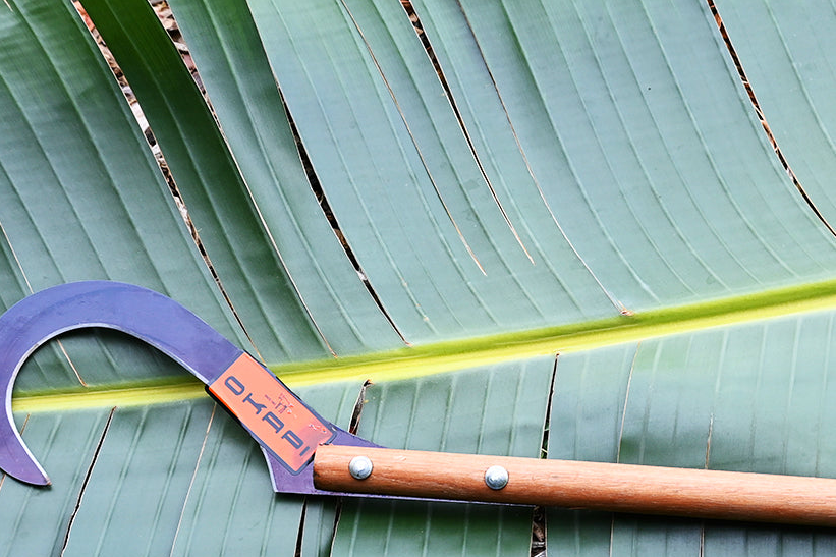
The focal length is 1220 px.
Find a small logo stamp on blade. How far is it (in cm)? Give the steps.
Position in the image: (271, 412)
Opposite edges: (225, 370), (314, 453)
Apparent size = sqrt((314 - 225)^2 + (453 - 370)^2) = 122 px
Real size ≈ 7.5 cm
Depth = focal length * real size / apparent size = 1220 * 7.5 / 122 = 75.0 cm
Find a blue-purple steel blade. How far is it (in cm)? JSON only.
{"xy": [134, 323], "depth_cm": 76.2}
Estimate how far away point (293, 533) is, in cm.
75.4
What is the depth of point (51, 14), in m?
0.76
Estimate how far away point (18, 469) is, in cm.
76.0
